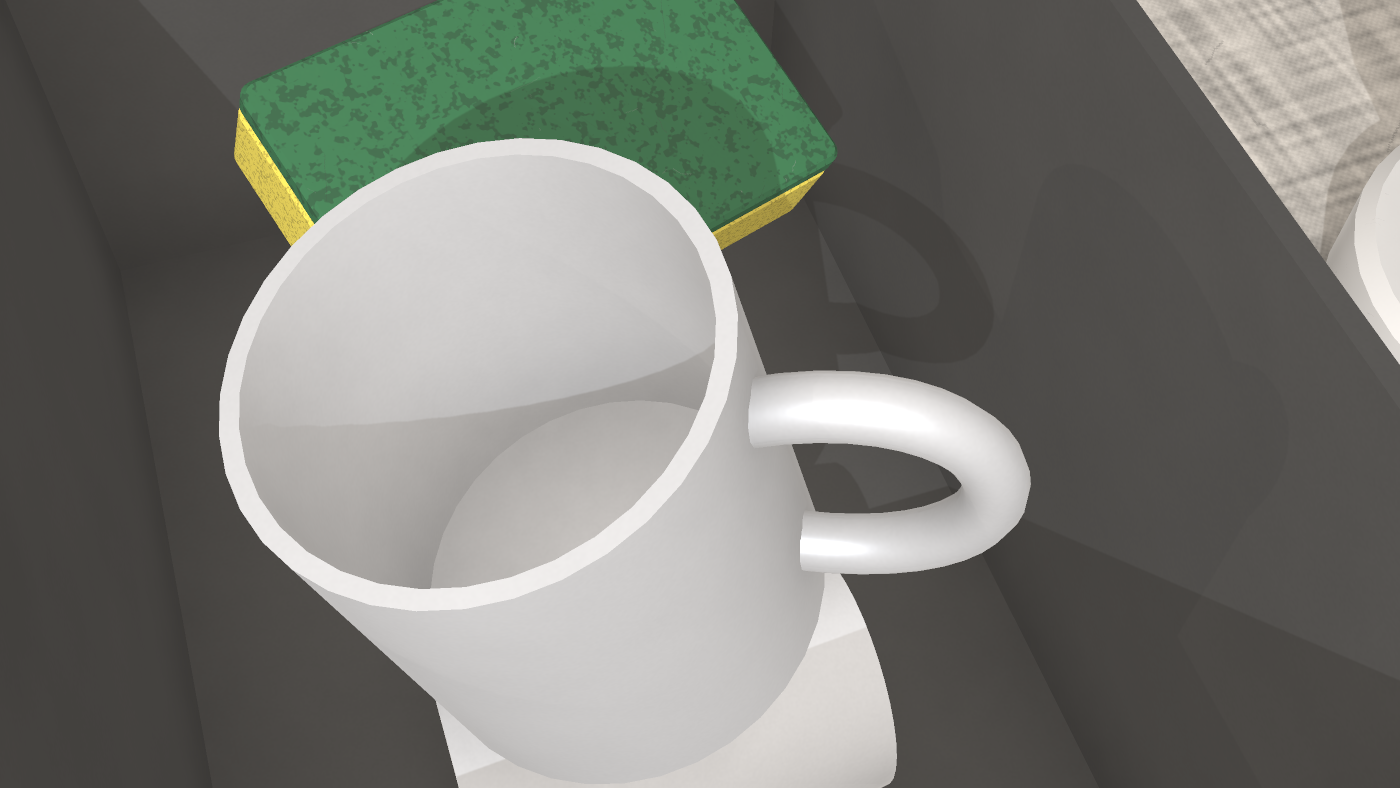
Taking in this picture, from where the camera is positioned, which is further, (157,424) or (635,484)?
(157,424)

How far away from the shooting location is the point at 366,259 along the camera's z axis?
0.247 meters

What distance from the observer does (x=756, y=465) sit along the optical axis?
0.746 ft

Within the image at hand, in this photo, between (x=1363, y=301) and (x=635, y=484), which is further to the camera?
(x=1363, y=301)

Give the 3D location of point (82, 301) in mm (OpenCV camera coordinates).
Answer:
(-139, -21, 364)

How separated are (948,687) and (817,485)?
6.3 centimetres

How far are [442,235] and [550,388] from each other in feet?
0.168

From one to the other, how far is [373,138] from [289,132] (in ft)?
0.052

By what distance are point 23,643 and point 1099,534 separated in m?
0.208

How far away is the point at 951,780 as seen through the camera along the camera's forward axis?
0.370 meters

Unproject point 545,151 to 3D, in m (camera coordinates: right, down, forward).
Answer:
(-0.023, -0.036, 0.237)

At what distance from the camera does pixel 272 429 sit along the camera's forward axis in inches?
9.29

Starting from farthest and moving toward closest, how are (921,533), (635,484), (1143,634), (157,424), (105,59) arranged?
(157,424) > (105,59) > (1143,634) > (635,484) > (921,533)

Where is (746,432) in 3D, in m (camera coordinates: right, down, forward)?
(0.006, 0.005, 0.221)

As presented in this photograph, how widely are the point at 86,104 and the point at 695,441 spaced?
0.843ft

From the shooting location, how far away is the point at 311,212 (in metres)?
0.308

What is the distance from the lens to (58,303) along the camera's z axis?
13.02 inches

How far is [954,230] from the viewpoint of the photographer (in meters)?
0.367

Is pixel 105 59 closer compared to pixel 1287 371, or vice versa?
pixel 1287 371

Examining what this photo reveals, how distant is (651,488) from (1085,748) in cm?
20.3

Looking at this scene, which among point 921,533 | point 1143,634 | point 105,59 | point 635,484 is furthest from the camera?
point 105,59

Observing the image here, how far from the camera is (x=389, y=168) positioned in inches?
12.34

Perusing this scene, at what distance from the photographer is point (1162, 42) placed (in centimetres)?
26.9
